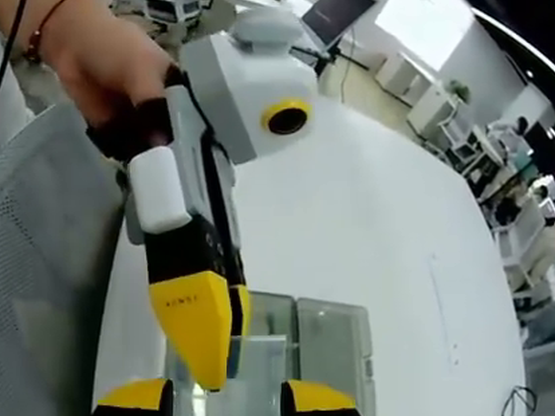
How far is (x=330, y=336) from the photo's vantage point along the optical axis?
303 mm

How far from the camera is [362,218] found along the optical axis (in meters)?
0.505

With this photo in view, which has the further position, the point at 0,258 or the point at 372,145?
the point at 372,145

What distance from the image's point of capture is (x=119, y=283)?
0.841ft

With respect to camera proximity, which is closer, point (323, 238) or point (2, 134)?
point (2, 134)

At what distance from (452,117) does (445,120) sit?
112mm

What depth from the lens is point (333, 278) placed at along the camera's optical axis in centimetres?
39.0

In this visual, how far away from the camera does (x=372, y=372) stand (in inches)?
11.48

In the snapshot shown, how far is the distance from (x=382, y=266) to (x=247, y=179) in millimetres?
267

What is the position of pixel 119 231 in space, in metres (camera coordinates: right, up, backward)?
(-0.192, -0.024, -0.309)

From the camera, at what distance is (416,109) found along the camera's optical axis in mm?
3478

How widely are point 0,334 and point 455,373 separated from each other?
666 mm

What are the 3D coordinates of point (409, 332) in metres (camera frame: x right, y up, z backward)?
(0.227, -0.190, -0.401)

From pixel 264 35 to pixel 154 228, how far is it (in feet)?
0.356

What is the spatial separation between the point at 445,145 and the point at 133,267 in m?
4.019

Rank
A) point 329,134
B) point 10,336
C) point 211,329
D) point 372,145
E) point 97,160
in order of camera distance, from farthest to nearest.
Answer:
point 372,145
point 329,134
point 97,160
point 10,336
point 211,329

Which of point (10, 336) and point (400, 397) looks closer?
point (10, 336)

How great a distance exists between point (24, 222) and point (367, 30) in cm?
511.4

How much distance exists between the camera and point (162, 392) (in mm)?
77

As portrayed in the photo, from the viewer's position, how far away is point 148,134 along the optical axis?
0.110m

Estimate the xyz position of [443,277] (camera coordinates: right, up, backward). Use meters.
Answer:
(0.372, -0.132, -0.538)

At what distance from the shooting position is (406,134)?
330.5 centimetres

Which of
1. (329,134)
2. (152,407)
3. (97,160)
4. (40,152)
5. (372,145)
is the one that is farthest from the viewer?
(372,145)
